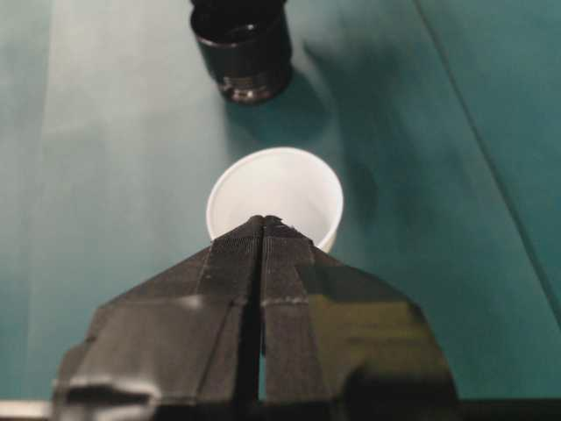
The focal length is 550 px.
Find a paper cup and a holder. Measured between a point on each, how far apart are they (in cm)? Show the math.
Paper cup: at (289, 188), depth ≈ 34.8 cm
Holder: at (243, 48), depth ≈ 38.1 cm
Offset across the image ≈ 10.6 cm
Depth offset = 38.1 - 34.8 = 3.3 cm
Distance = sqrt(offset across the image^2 + depth offset^2) = sqrt(10.6^2 + 3.3^2) = 11.1 cm
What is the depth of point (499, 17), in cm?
45.5
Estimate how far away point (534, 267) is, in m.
0.342
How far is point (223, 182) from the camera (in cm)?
32.9
